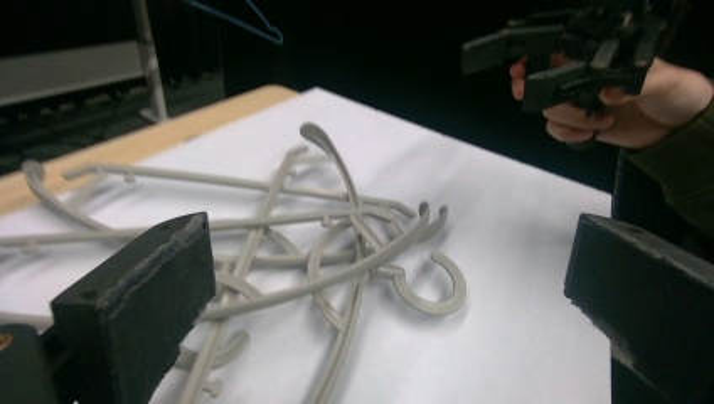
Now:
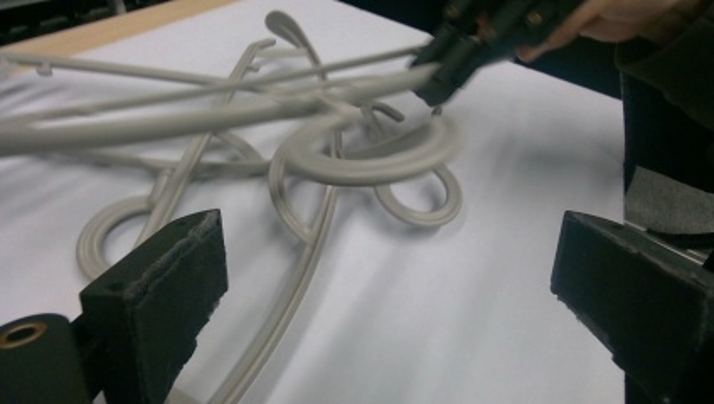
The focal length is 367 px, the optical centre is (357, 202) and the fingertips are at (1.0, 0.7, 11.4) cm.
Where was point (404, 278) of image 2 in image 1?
[420, 362]
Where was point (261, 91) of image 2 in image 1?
[298, 194]
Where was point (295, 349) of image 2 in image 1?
out of view
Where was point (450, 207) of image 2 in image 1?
[457, 296]
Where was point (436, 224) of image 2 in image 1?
[447, 312]
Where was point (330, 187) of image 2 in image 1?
[358, 279]
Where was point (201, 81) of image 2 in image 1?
[248, 185]
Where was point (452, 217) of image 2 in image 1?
[459, 305]
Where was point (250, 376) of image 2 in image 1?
out of view
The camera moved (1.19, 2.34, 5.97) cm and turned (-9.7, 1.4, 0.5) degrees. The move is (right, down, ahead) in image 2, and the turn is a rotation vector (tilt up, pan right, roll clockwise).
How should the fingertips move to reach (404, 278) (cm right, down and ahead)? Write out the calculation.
In image 1: (420, 362)
Lens distortion: small, but there's too little parallax to triangulate reliably
Depth ≈ 23.3 cm
Right of the camera = (x - centre x) × depth / focal length = (404 - 357) × 23.3 / 367 = 3.0 cm
Down from the camera = (y - centre y) × depth / focal length = (278 - 202) × 23.3 / 367 = 4.8 cm
From the fingertips = (right, down, depth) - fingertips = (3.0, 4.8, 23.3) - (1.0, 0.7, 11.4) = (2.0, 4.1, 11.9) cm
Between the fingers? no
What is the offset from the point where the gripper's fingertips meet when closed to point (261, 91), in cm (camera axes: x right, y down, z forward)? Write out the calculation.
In image 1: (298, 194)
Lens distortion: small
Corrected for the turn = (298, 194) rotated by (9.7, -1.4, -0.5) degrees = (287, 131)
Shift in y = 131 - 91 = 40 px
Pixels from centre = 131 - 202 = -71 px
Depth = (focal length × move down - pixels from centre × move ahead) / shift = (367 × 2.34 - (-71) × 5.97) / 40 = (858.78 - (-423.87)) / 40 = 1282.65 / 40 = 32.1 cm
Right of the camera = (x - centre x) × depth / focal length = (261 - 357) × 32.1 / 367 = -8.4 cm
Down from the camera = (y - centre y) × depth / focal length = (91 - 202) × 32.1 / 367 = -9.7 cm
From the fingertips = (right, down, depth) - fingertips = (-8.4, -9.7, 32.1) - (1.0, 0.7, 11.4) = (-9.4, -10.4, 20.7) cm
Between the fingers? no
